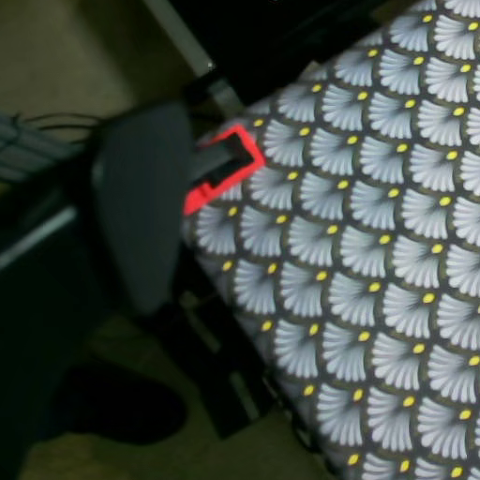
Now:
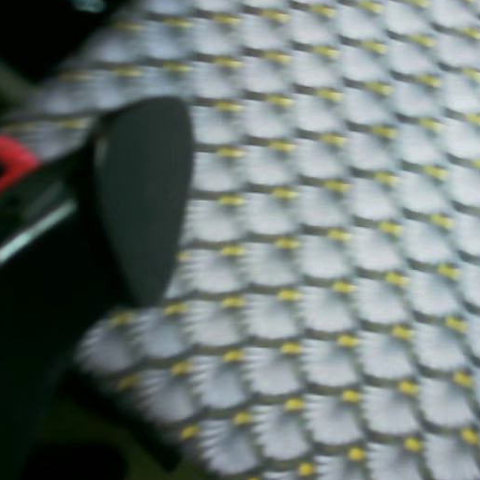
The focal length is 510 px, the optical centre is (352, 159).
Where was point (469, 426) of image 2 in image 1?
out of view
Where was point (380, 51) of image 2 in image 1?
out of view
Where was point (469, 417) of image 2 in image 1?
out of view
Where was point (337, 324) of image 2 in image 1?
out of view
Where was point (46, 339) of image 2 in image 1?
on the gripper
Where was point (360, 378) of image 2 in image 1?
out of view
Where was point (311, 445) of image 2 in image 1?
out of view
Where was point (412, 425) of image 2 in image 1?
out of view
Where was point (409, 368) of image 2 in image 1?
out of view
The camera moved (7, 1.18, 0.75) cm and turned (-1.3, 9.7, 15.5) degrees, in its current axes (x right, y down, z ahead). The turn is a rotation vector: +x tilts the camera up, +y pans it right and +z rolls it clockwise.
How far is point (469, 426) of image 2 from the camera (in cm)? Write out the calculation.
Same point in image 1: out of view, so can't triangulate
Estimated depth ≈ 25.6 cm
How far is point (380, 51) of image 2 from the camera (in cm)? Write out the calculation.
Same point in image 1: out of view, so can't triangulate
Estimated depth ≈ 30.3 cm
